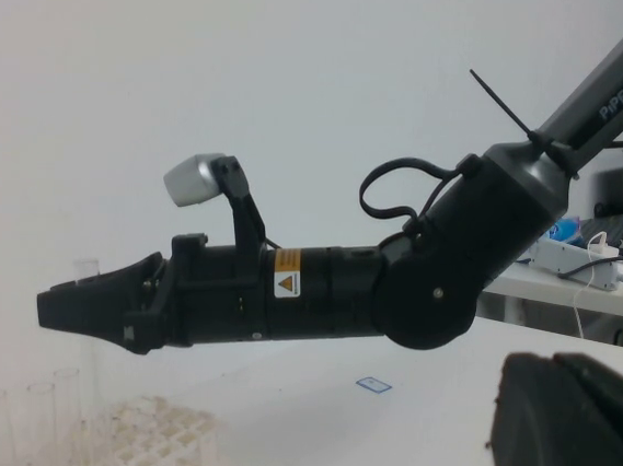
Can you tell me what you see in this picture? A black robot arm with a gripper and a wrist-mounted camera reaches over a white table towards clear tubes and a pale rack, with some cables and equipment in the background.
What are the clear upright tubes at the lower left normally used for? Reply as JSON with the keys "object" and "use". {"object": "test tube", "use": "holding small amounts of liquid or samples in a lab"}
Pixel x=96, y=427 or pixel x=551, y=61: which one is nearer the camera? Pixel x=96, y=427
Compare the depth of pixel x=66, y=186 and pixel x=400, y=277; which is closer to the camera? Pixel x=400, y=277
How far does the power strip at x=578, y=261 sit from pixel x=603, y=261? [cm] Approximately 2.9 centimeters
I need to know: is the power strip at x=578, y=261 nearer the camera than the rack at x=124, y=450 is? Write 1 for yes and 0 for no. 0
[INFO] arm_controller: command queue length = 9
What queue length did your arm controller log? 9 commands
